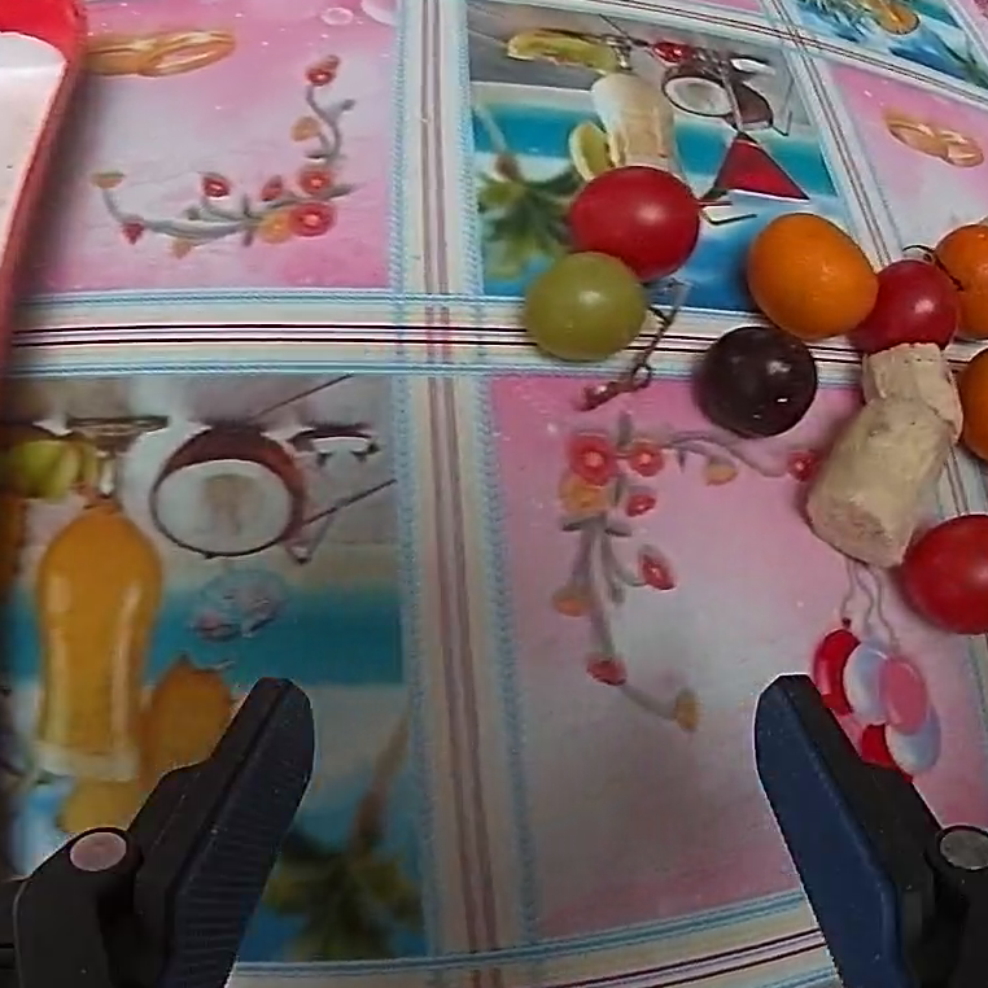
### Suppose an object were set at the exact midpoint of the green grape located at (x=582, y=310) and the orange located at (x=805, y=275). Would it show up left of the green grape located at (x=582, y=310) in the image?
no

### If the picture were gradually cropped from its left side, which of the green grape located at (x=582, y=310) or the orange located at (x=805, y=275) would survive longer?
the orange

